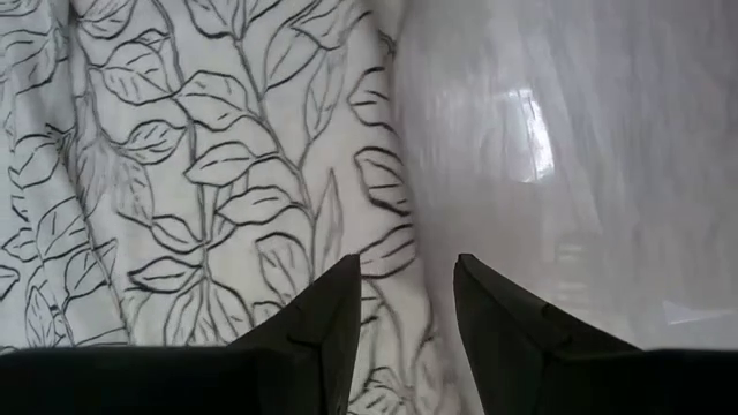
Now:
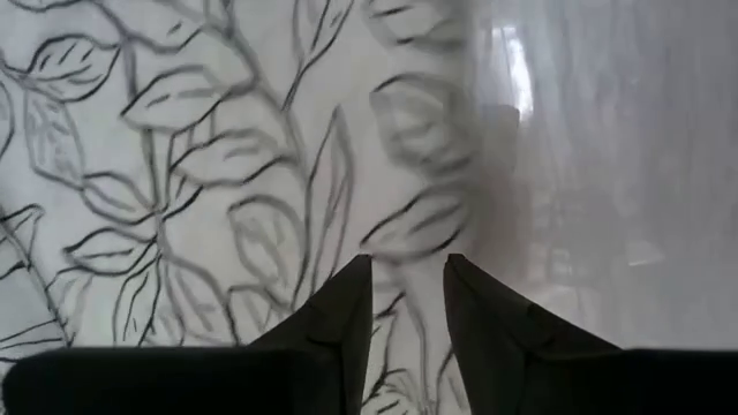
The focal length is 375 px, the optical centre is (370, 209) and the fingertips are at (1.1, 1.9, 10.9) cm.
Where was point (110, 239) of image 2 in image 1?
[167, 264]
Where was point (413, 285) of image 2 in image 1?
[388, 295]
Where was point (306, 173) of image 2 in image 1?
[312, 215]
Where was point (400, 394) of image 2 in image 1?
[386, 389]
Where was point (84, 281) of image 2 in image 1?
[144, 298]
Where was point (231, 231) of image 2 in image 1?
[256, 258]
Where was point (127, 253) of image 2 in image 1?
[179, 275]
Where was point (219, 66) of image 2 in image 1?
[252, 141]
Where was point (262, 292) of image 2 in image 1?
[278, 306]
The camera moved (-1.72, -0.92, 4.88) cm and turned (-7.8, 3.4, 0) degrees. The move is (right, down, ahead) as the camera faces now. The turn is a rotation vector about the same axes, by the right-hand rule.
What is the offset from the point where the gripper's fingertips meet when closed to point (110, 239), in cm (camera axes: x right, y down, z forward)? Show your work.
Match in image 1: (167, 264)
Lens distortion: small
With the camera's turn undone = (167, 264) rotated by (7.8, -3.4, 0) degrees = (140, 214)
Disparity in x = 140 − 110 = 30 px
Pixels from centre = 140 − 370 = -230 px
Depth = (focal length × move right − pixels from centre × move ahead) / disparity = (375 × (-1.72) − (-230) × 4.88) / 30 = (-645 − (-1122.4)) / 30 = 477.4 / 30 = 15.9 cm
Right of the camera ≈ -11.2 cm
Down from the camera ≈ 1.3 cm
From the fingertips = (right, down, depth) − fingertips = (-11.2, 1.3, 15.9) − (1.1, 1.9, 10.9) = (-12.3, -0.6, 5.0) cm
If I closed now, would that point be between the fingertips? no
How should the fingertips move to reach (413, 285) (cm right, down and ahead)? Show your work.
Match in image 1: (388, 295)
Lens distortion: small
With the camera's turn undone = (388, 295) rotated by (7.8, -3.4, 0) degrees = (366, 243)
Disparity in x = 366 − 413 = -47 px
Pixels from centre = 366 − 370 = -4 px
Depth = (focal length × move right − pixels from centre × move ahead) / disparity = (375 × (-1.72) − (-4) × 4.88) / (-47) = (-645 − (-19.52)) / (-47) = -625.48 / (-47) = 13.3 cm
Right of the camera = (x − centre x) × depth / focal length = (413 − 370) × 13.3 / 375 = 1.5 cm
Down from the camera = (y − centre y) × depth / focal length = (285 − 209) × 13.3 / 375 = 2.7 cm
From the fingertips = (right, down, depth) − fingertips = (1.5, 2.7, 13.3) − (1.1, 1.9, 10.9) = (0.4, 0.8, 2.4) cm
If I closed now, would that point be between the fingertips? no
